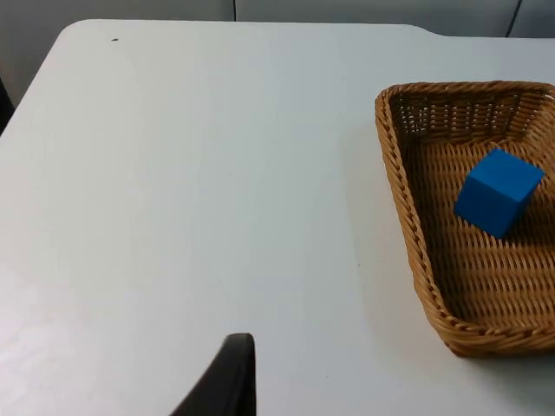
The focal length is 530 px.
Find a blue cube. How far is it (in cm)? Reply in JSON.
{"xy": [498, 191], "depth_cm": 46.1}
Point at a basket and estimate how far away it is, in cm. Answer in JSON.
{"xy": [402, 199], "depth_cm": 45.7}
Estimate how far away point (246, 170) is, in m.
0.574
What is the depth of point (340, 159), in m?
0.582
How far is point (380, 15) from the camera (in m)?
0.799
